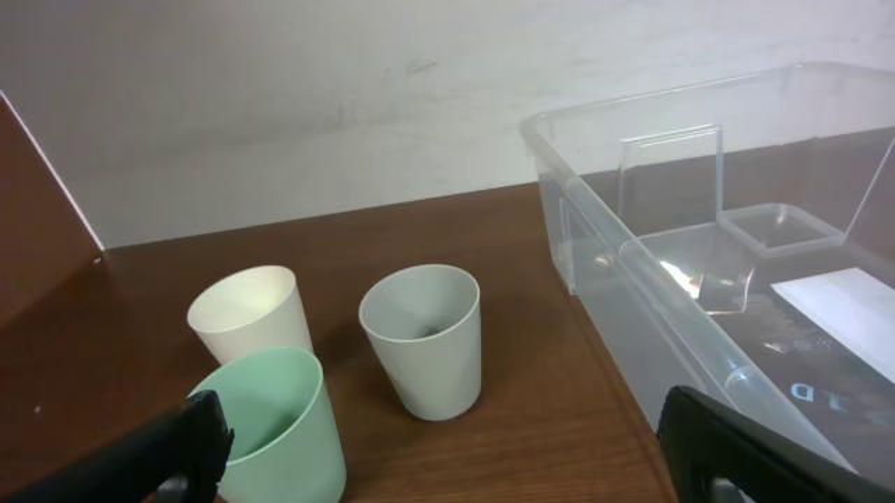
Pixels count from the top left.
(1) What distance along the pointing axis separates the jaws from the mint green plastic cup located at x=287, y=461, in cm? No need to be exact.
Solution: 8 cm
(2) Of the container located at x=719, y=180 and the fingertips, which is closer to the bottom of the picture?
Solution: the fingertips
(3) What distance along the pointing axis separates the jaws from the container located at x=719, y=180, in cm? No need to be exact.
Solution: 35 cm
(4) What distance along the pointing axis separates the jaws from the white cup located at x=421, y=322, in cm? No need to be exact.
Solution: 20 cm
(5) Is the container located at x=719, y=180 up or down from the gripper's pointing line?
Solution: down
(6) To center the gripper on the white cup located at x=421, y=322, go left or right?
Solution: left
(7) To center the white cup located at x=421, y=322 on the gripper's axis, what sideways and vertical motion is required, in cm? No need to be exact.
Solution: left: 2 cm and down: 12 cm
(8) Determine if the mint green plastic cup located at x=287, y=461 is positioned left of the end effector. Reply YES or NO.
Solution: YES
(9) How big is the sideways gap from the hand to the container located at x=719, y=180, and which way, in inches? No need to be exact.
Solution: right: 10 in
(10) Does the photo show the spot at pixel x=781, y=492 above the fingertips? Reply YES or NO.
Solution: NO
